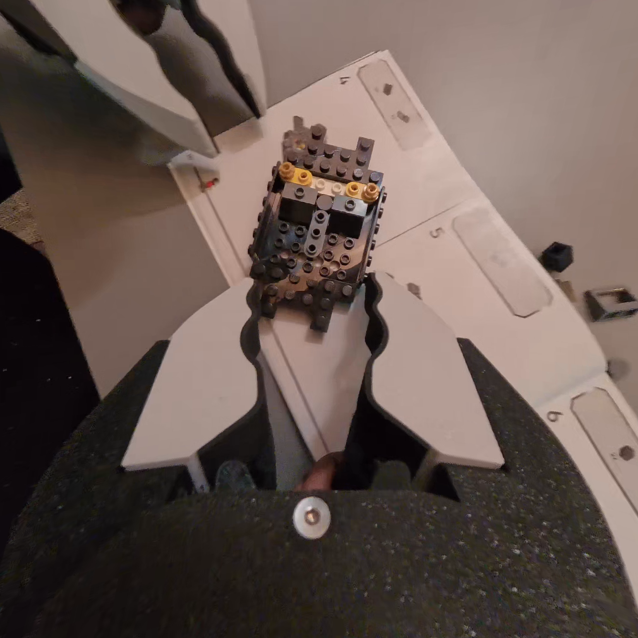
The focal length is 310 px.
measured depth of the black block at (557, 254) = 14 cm
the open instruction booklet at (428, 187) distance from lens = 15 cm
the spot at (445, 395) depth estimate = 8 cm
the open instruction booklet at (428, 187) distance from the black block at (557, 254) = 6 cm
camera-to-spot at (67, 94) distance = 17 cm
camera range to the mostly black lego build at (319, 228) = 14 cm
